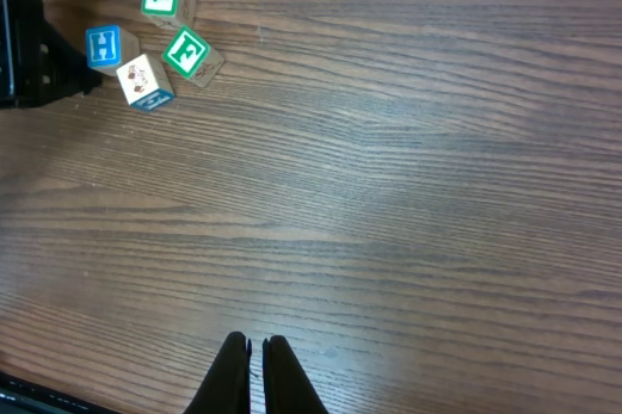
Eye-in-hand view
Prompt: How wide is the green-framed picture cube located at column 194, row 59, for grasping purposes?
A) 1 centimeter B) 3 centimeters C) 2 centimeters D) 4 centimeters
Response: D)

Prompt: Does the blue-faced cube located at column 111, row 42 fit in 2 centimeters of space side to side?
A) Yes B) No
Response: B)

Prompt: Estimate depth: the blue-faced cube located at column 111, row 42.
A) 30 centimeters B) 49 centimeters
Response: A)

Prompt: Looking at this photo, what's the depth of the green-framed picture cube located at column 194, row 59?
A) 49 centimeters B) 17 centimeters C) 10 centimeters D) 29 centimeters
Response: D)

